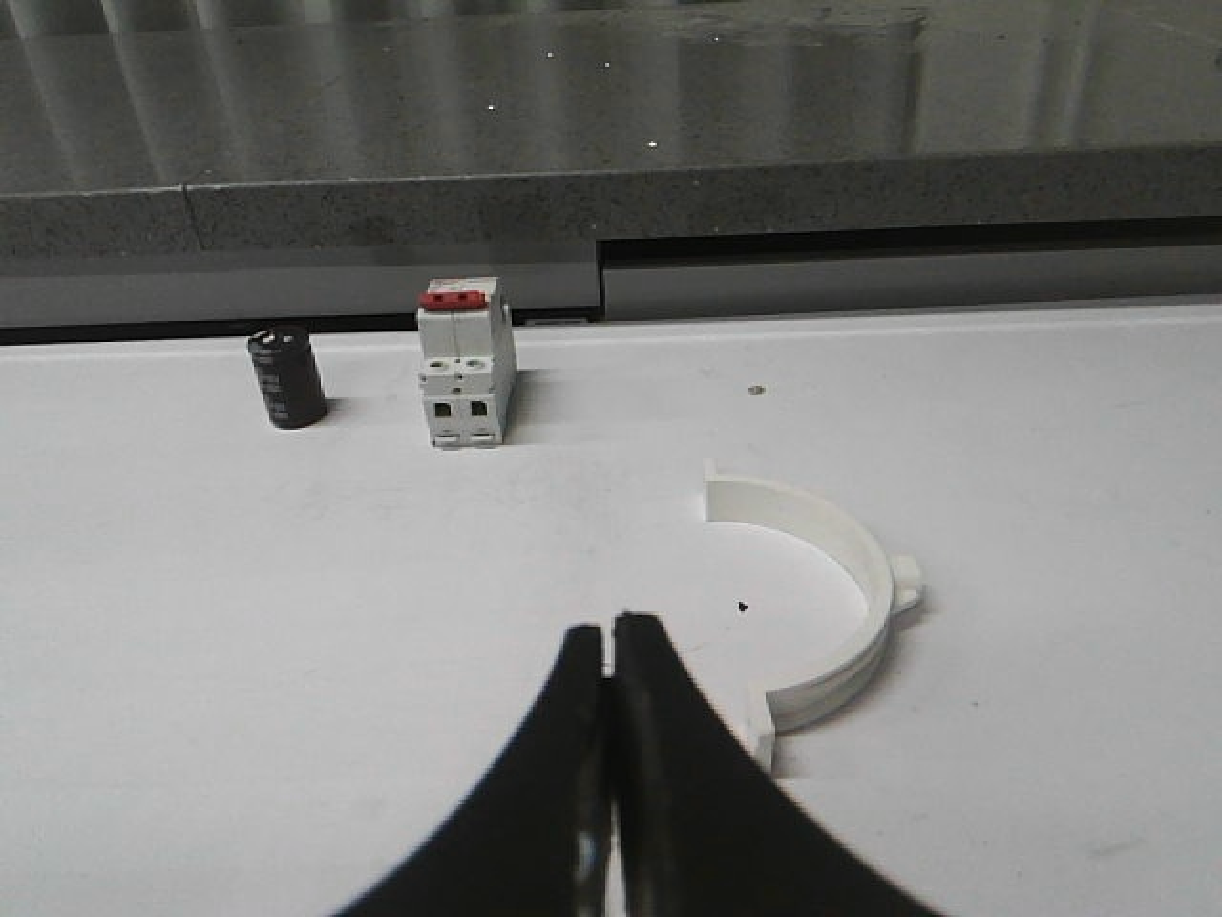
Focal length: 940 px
Operator: Before I pick it up, is the black capacitor at <289, 375> wider than 70mm? Answer yes or no.
Robot: no
Operator: What's the 3D distance the red switch at <463, 365> to the black capacitor at <289, 375>?
Robot: 95mm
